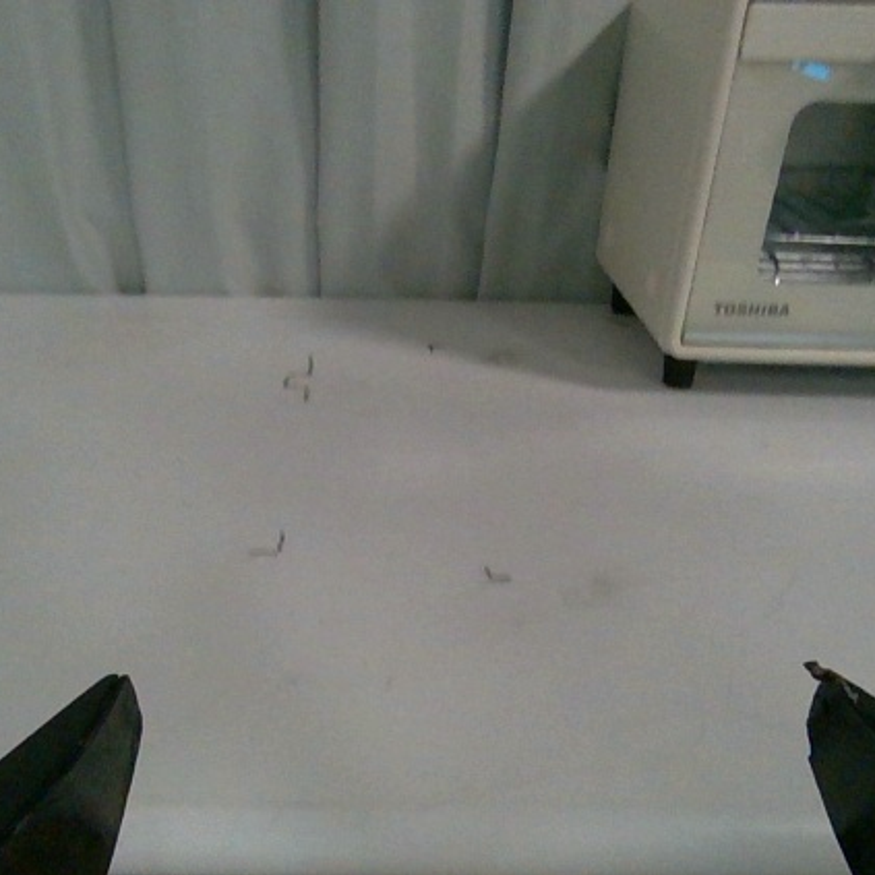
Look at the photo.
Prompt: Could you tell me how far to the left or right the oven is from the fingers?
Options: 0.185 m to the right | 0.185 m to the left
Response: 0.185 m to the right

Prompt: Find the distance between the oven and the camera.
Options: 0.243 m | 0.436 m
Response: 0.436 m

